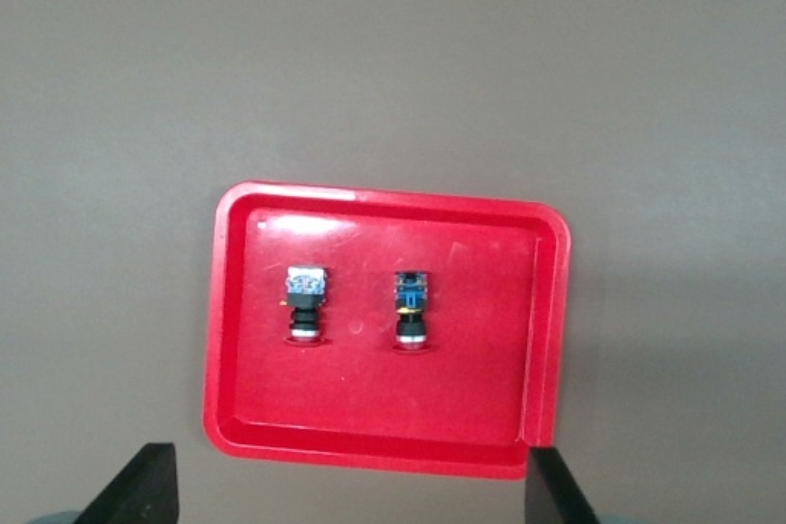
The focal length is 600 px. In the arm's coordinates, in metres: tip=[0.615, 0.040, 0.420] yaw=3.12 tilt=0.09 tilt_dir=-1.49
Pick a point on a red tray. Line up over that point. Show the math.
Red tray: at (385, 199)
Where the gripper would land: (384, 320)
Error right in the image ≈ 0.003 m
Error up in the image ≈ 0.116 m
Image right, in the arm's axes = (cos(yaw), sin(yaw)) = (cos(3.12), sin(3.12)) = (-1.000, 0.022)
Image up, in the arm's axes = (-sin(yaw), cos(yaw)) = (-0.022, -1.000)
Move = error right × image right + error up × image up = 0.003 × (-1.000, 0.022) + 0.116 × (-0.022, -1.000) = (-0.006, -0.116) m
New position = tip + move = (0.615, 0.040) + (-0.006, -0.116) = (0.609, -0.076) m
Length of the move = √((-0.006)² + (-0.116)²) = 0.116 m
Lined up to begin with (within 0.02 m)? 0.116 ≥ 0.02, so no
